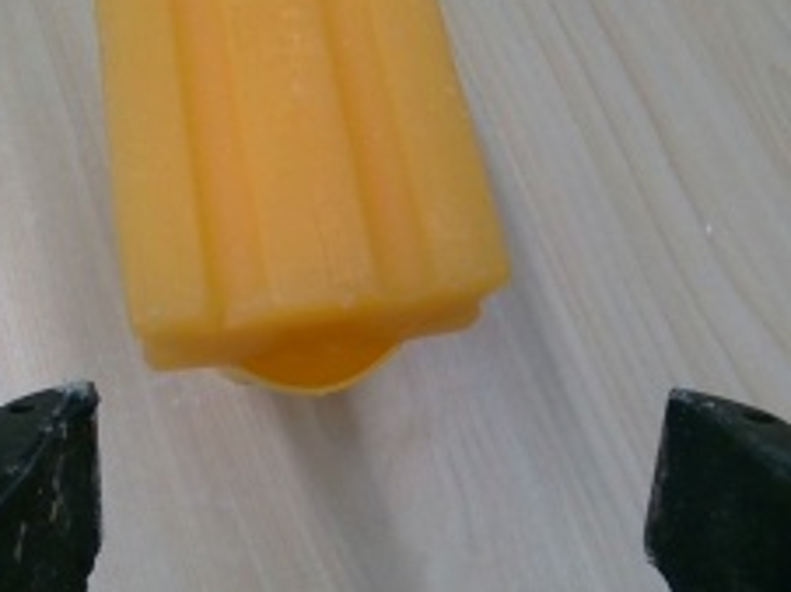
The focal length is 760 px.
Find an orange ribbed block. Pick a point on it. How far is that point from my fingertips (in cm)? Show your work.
Where the fingertips would meet: pixel (359, 415), depth ≈ 11.2 cm
Orange ribbed block: pixel (313, 250), depth ≈ 13.9 cm
Ahead = object depth - fingertip depth = 13.9 - 11.2 = 2.7 cm
Right of the fingertips ≈ -0.6 cm
Down from the fingertips ≈ -2.8 cm
Distance = √(ahead² + right² + down²) = √(2.7² + (-0.6)² + (-2.8)²) = 3.9 cm
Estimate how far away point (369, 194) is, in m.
0.143
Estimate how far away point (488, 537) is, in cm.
21.3
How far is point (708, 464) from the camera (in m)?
0.086
